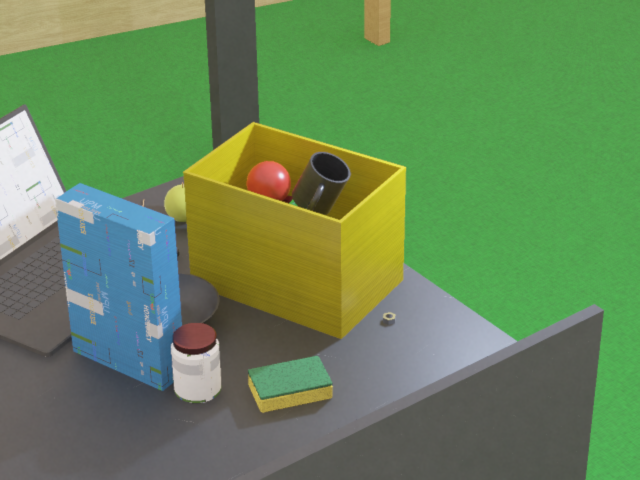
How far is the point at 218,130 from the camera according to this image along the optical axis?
12.561 feet

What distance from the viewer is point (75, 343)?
241.2cm

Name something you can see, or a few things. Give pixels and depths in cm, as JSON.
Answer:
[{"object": "box", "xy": [120, 283], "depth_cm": 227.5}, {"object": "sponge", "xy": [290, 384], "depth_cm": 229.8}]

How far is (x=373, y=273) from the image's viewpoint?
2478 millimetres

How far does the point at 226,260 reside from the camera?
8.223ft

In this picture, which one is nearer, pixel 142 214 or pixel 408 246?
pixel 142 214

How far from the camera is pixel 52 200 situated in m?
2.72

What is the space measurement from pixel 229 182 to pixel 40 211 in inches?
14.24

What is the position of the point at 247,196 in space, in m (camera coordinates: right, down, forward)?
(-0.115, -0.069, 2.411)

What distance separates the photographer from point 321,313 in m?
2.44

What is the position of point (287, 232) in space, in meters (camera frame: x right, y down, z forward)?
(-0.051, -0.012, 2.399)

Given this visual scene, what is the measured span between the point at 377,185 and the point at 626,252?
4.700 ft

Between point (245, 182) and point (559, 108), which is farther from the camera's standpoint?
point (559, 108)

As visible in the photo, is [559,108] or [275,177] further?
[559,108]

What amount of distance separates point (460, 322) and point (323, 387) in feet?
0.99

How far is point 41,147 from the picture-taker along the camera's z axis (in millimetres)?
2713

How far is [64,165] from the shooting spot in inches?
164.42

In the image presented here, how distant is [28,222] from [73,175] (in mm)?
1472
